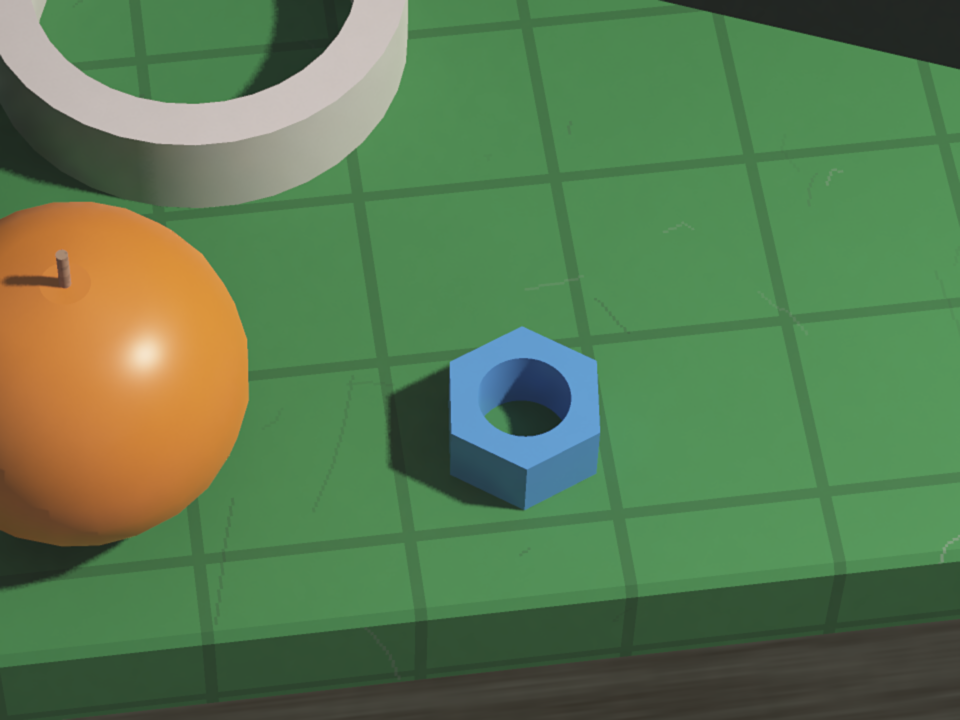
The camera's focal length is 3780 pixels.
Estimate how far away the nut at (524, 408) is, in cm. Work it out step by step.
True size ≈ 4.0 cm
Opposite edges: (524, 328), (524, 509)
Apparent size = 509 - 328 = 181 px
Distance from the camera = focal length × true size / apparent size = 3780 × 4.0 / 181 = 83.5 cm
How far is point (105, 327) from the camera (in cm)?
76.9
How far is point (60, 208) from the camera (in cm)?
79.2
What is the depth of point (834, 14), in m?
0.891
